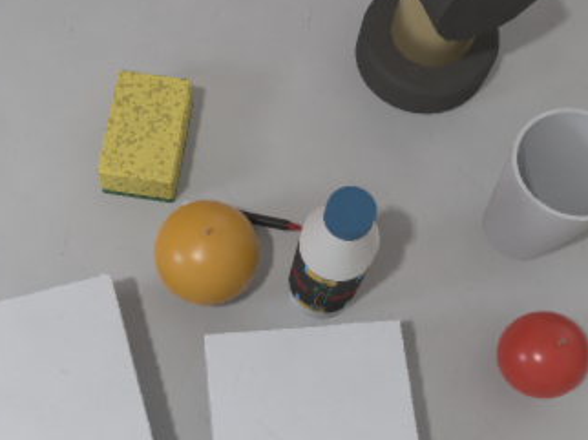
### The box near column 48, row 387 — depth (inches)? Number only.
22.3

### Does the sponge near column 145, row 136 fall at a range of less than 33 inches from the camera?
Yes.

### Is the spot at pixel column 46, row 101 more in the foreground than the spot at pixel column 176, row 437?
No.

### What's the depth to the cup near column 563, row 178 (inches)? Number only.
26.7

